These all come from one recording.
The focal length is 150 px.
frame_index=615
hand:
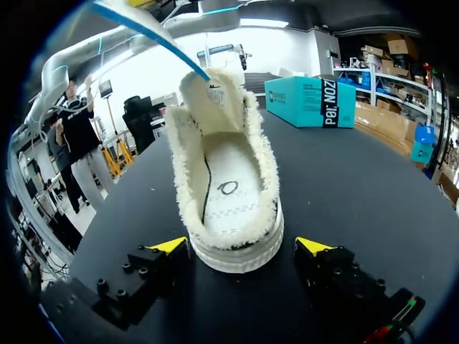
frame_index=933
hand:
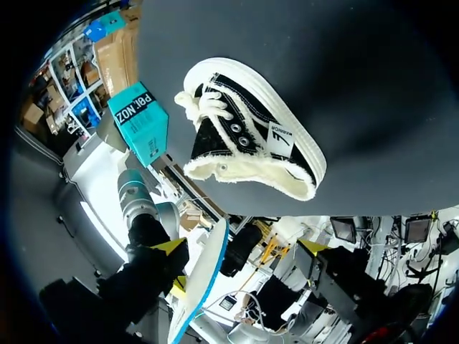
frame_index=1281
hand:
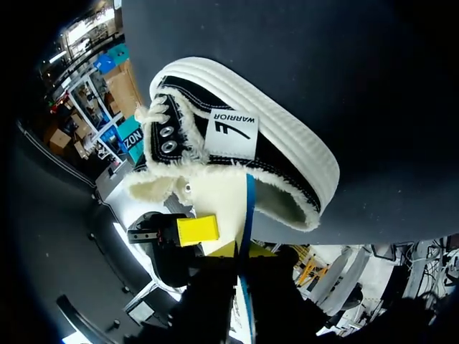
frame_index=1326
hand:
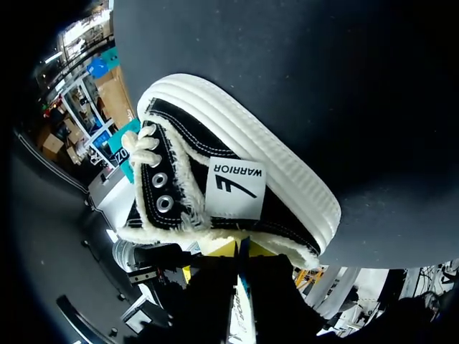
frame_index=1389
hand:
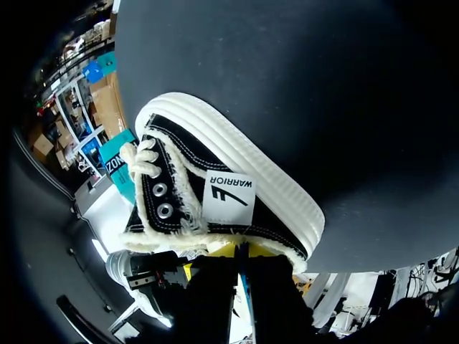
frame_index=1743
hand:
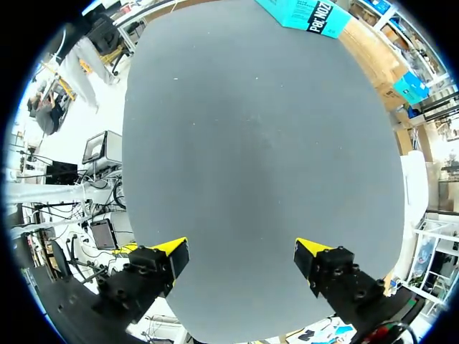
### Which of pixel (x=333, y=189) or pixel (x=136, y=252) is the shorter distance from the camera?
pixel (x=136, y=252)

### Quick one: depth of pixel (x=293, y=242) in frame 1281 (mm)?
306

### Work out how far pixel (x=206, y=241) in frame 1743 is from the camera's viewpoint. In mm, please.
225

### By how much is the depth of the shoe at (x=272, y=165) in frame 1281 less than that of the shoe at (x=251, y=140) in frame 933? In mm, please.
54

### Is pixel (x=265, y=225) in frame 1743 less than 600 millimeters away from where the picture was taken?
Yes.

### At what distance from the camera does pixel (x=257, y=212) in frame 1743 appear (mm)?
228

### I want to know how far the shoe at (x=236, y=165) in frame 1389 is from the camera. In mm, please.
110

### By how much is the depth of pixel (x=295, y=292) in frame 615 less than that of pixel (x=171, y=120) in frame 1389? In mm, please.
40

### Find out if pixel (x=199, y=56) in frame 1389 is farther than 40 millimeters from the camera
Yes.

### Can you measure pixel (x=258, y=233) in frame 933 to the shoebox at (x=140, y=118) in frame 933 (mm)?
2060

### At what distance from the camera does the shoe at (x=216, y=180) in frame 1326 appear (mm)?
86

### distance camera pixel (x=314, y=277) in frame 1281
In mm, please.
2337

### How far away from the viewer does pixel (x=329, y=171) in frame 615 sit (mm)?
189

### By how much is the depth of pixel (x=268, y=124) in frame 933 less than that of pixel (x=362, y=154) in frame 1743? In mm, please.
76

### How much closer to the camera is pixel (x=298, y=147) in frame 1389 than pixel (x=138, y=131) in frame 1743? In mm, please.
131

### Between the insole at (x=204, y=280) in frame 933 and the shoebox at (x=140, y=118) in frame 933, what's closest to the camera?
insole

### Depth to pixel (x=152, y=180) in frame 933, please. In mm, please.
2667

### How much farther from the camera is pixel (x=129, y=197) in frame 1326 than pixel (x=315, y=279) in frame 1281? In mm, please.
509

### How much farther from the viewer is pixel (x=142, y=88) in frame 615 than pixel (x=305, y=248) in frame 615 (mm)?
2218

